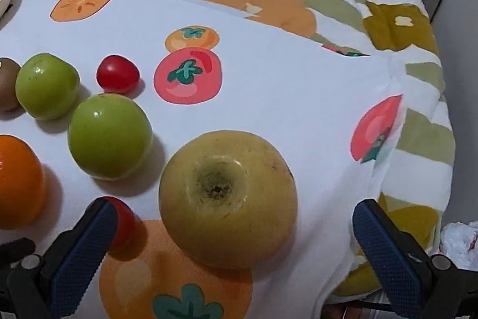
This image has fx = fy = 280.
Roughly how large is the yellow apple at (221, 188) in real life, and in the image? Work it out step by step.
Physical span ≈ 6.6 cm
Opposite edges: (193, 139), (262, 261)
Apparent span = √((262 - 193)² + (261 - 139)²) = 140 px
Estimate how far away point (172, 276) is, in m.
0.142
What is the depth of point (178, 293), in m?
0.136
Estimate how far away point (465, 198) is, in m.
0.495
